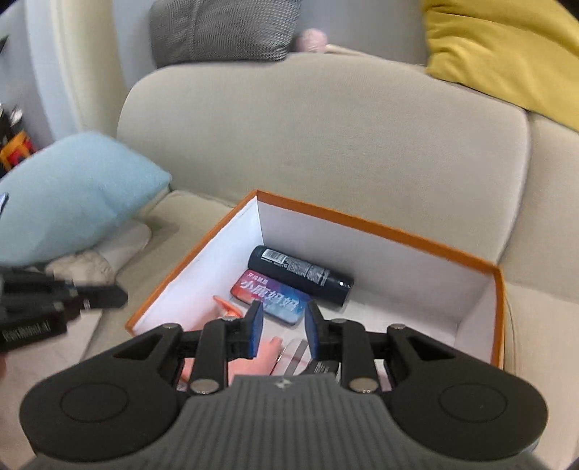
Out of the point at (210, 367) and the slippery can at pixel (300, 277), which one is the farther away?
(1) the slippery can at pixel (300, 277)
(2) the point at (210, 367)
1
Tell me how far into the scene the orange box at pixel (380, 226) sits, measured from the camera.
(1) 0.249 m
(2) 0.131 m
1
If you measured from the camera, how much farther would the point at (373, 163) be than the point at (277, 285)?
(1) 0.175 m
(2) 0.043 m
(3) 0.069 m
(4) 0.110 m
3
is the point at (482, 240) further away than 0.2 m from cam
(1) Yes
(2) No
1
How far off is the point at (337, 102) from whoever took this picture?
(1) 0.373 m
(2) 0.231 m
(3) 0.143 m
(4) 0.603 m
1
